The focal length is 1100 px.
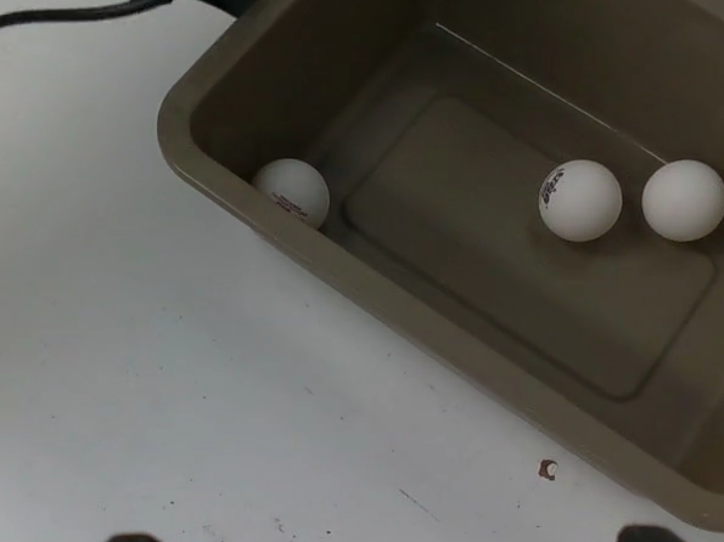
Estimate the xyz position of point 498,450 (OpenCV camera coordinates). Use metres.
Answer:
(0.064, 0.085, 0.517)

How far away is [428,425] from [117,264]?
0.17 meters

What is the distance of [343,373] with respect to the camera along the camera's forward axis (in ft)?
1.74

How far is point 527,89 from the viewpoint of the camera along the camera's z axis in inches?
24.16

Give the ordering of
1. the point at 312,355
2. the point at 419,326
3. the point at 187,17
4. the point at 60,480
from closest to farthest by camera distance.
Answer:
1. the point at 419,326
2. the point at 60,480
3. the point at 312,355
4. the point at 187,17

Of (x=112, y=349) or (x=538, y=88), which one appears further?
(x=538, y=88)

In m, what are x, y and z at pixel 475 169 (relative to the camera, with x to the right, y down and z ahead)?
(0.060, -0.054, 0.587)

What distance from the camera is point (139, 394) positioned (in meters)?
0.52

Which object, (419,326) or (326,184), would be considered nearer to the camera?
(419,326)

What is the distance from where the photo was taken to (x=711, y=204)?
0.55 meters

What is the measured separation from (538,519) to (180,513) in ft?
0.54

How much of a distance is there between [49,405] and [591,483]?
0.26m

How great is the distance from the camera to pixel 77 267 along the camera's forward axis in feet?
1.79

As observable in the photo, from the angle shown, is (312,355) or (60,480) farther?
(312,355)

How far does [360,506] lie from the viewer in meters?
0.50

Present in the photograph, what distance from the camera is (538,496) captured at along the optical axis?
1.667ft

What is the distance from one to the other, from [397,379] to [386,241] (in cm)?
7.5

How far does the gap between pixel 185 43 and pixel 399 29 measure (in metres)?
0.12

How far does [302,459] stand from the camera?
20.00 inches

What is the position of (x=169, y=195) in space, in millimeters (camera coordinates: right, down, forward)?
(-99, -39, 568)

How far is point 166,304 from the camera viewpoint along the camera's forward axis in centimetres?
54.0

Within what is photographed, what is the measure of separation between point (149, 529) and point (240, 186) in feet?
0.52

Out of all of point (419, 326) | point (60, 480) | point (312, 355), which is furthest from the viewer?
point (312, 355)
